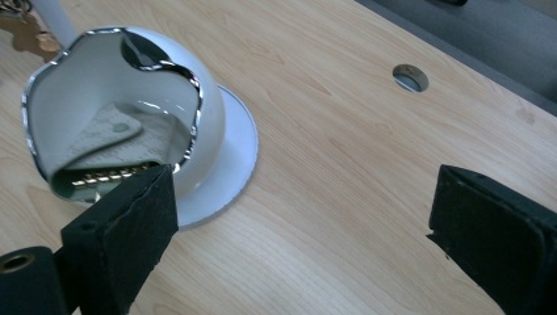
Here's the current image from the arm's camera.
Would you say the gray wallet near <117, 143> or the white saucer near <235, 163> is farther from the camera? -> the white saucer
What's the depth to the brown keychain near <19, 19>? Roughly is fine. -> 256 millimetres
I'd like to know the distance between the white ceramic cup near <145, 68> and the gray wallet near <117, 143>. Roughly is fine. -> 52 millimetres
